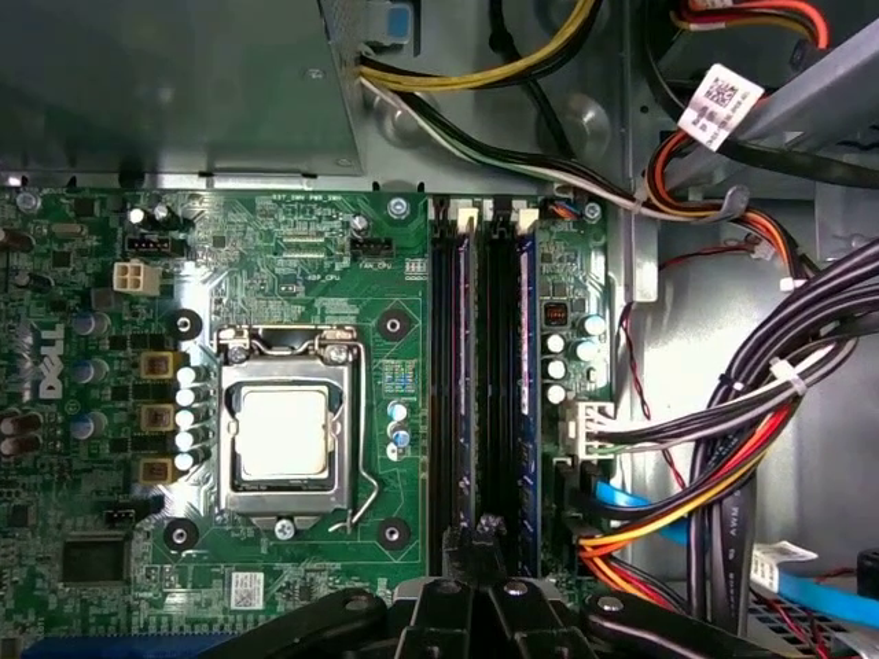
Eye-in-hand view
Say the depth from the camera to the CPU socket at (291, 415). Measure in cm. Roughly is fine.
around 19 centimeters
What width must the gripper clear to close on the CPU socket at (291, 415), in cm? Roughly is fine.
around 5 centimeters
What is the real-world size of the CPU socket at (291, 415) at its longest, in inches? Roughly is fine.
around 3 inches
